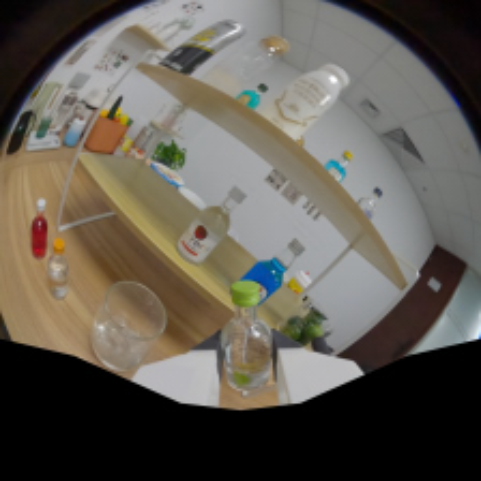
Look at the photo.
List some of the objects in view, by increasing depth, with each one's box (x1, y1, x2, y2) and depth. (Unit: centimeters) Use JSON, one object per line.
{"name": "white bottle", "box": [258, 64, 350, 142], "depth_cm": 13.9}
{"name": "wooden shelf", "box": [137, 64, 406, 290], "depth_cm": 17.5}
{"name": "clear drinking glass", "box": [90, 281, 167, 371], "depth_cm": 18.7}
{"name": "white bottle", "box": [178, 187, 245, 264], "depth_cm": 19.8}
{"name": "small blue bottle", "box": [240, 238, 305, 305], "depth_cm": 20.1}
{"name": "wooden shelf", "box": [79, 152, 301, 326], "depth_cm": 23.5}
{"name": "small blue bottle", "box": [236, 84, 268, 110], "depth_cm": 24.1}
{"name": "small blue bottle", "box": [324, 150, 352, 183], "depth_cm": 25.0}
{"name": "clear liquor bottle", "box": [356, 187, 382, 219], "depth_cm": 25.4}
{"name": "orange container", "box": [84, 116, 129, 155], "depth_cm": 48.7}
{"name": "green potted plant", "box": [152, 140, 187, 170], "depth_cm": 125.3}

